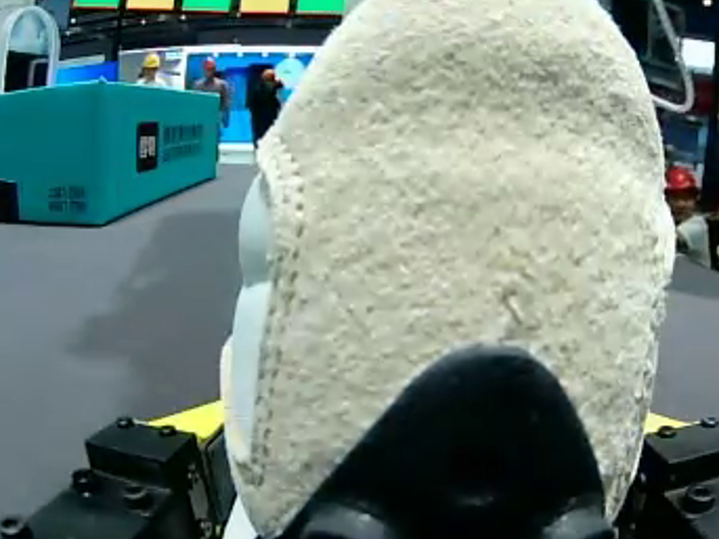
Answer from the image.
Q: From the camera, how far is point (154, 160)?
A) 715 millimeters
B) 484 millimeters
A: B)
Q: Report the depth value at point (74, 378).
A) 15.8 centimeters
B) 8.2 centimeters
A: A)
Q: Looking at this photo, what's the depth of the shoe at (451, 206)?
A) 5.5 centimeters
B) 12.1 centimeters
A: A)
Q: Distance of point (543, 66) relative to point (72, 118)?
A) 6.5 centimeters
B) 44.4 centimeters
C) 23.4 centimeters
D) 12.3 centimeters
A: B)
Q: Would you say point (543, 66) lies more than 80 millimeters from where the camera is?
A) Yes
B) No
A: B)
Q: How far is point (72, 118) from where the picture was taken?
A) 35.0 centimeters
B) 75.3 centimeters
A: A)
